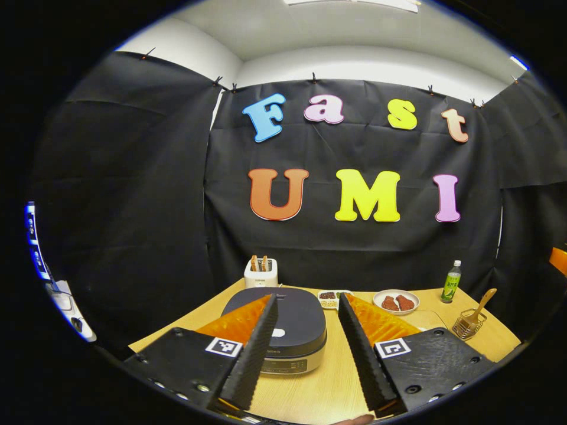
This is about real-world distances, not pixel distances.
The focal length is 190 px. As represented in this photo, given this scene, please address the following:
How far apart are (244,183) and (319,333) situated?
0.897 metres

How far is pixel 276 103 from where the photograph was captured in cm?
96.9

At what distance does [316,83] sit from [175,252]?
1377mm

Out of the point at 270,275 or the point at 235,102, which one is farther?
the point at 235,102

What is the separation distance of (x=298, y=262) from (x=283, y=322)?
65.9 cm

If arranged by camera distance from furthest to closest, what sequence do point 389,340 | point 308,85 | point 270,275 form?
point 308,85
point 270,275
point 389,340

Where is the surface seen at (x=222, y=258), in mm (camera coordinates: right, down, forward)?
(-362, 297, 1036)

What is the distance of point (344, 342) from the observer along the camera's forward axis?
1.321 feet

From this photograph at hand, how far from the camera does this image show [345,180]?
91.0 cm

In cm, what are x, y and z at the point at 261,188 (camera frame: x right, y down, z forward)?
(-12.1, -14.4, 99.5)

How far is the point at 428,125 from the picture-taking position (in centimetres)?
74.7

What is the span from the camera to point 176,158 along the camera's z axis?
0.835 meters

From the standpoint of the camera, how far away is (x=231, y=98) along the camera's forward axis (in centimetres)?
101.9

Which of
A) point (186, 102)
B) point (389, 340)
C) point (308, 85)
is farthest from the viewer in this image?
point (308, 85)

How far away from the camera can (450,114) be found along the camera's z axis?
0.668m

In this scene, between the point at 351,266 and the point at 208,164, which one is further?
the point at 208,164

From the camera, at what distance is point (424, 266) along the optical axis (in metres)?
0.774

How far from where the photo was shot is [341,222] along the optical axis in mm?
914

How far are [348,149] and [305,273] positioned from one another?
0.779 metres

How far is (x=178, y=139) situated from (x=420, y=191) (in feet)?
4.354

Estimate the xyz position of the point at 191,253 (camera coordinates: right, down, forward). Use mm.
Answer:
(-522, 250, 936)

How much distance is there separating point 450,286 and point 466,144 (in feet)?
3.117

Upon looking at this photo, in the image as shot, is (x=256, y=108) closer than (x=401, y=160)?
No
